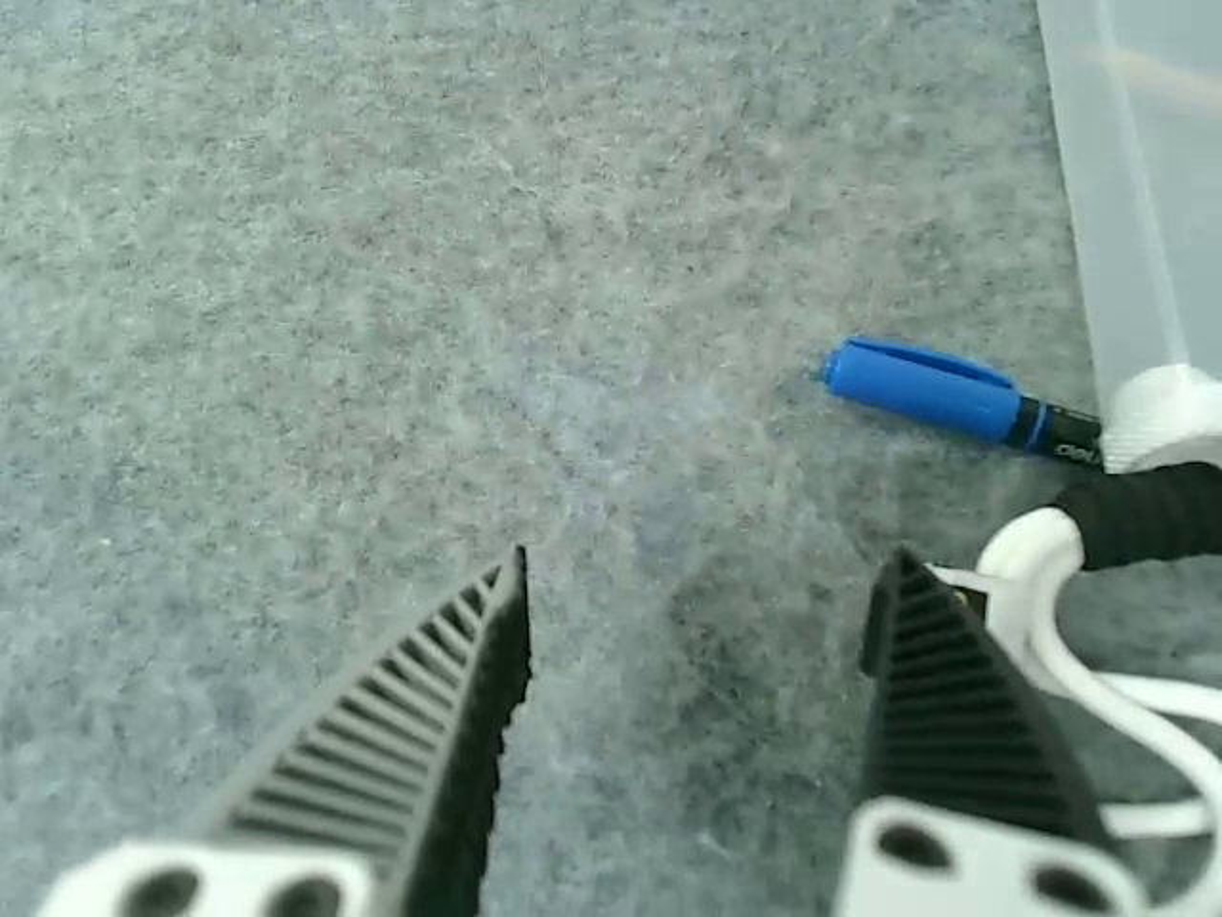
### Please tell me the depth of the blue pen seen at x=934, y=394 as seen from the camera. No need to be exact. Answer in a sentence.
The range from the camera to the blue pen seen at x=934, y=394 is 7 inches.

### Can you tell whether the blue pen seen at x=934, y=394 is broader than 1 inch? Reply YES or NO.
NO.

